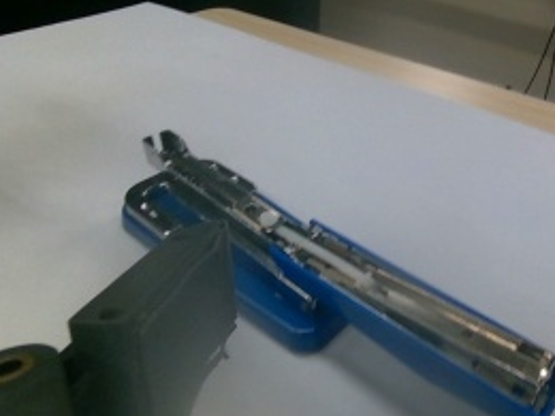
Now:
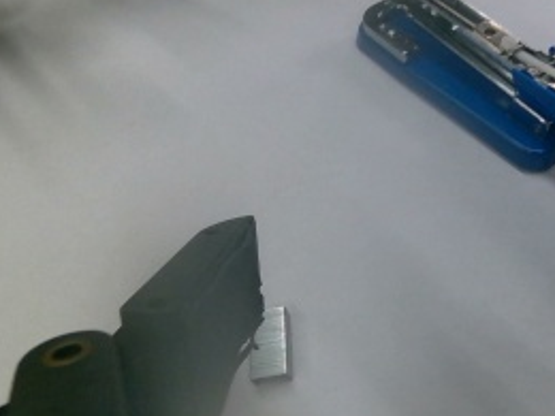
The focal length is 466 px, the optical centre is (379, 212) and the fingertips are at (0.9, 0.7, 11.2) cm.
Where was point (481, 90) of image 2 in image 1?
[248, 270]
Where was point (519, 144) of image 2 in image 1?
[288, 324]
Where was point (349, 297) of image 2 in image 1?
out of view
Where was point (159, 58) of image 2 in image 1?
out of view
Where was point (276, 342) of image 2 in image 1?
out of view
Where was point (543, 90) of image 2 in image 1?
[300, 268]
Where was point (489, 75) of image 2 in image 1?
[253, 254]
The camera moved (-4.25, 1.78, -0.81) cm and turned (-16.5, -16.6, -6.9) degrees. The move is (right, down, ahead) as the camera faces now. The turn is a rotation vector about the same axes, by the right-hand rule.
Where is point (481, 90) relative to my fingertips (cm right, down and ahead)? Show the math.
Match in image 1: (248, 270)
Lens distortion: small
Without the rotation = (248, 270) rotated by (16.5, 16.6, 6.9) degrees = (389, 127)
Parallax in x = 389 - 481 = -92 px
Pixels from centre = 389 - 379 = 10 px
Depth = (focal length · move right - pixels from centre · move ahead) / parallax = (466 · (-4.25) - 10 · (-0.81)) / (-92) = (-1980.5 - (-8.1)) / (-92) = -1972.4 / (-92) = 21.4 cm
Right of the camera = (x - centre x) · depth / focal length = (481 - 379) · 21.4 / 466 = 4.7 cm
Down from the camera = (y - centre y) · depth / focal length = (90 - 212) · 21.4 / 466 = -5.6 cm
Offset = (right, down, depth) - fingertips = (4.7, -5.6, 21.4) - (0.9, 0.7, 11.2) = (3.8, -6.3, 10.2) cm
Would the fingertips close on that exact spot? no
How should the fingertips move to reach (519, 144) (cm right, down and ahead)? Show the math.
Match in image 1: (288, 324)
Lens distortion: small
Without the rotation = (288, 324) rotated by (16.5, 16.6, 6.9) degrees = (421, 183)
Parallax in x = 421 - 519 = -98 px
Pixels from centre = 421 - 379 = 42 px
Depth = (focal length · move right - pixels from centre · move ahead) / parallax = (466 · (-4.25) - 42 · (-0.81)) / (-98) = (-1980.5 - (-34.02)) / (-98) = -1946.48 / (-98) = 19.9 cm
Right of the camera = (x - centre x) · depth / focal length = (519 - 379) · 19.9 / 466 = 6.0 cm
Down from the camera = (y - centre y) · depth / focal length = (144 - 212) · 19.9 / 466 = -2.9 cm
Offset = (right, down, depth) - fingertips = (6.0, -2.9, 19.9) - (0.9, 0.7, 11.2) = (5.1, -3.6, 8.7) cm
Would the fingertips close on that exact spot? no
